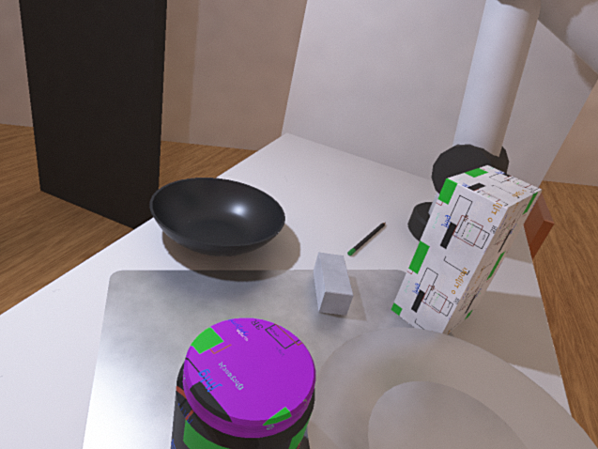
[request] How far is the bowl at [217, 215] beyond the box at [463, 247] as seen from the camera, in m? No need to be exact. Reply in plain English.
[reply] I'd say 0.17 m.
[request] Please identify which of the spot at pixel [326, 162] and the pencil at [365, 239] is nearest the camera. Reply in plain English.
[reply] The pencil at [365, 239].
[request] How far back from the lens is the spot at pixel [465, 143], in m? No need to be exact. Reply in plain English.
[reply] Its depth is about 0.58 m.
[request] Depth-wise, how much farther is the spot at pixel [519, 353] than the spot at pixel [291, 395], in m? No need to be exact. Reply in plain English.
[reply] 0.23 m.
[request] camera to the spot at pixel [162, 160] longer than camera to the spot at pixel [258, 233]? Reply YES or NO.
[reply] YES
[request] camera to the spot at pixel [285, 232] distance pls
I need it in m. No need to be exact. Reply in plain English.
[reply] The camera is 0.59 m from the spot at pixel [285, 232].
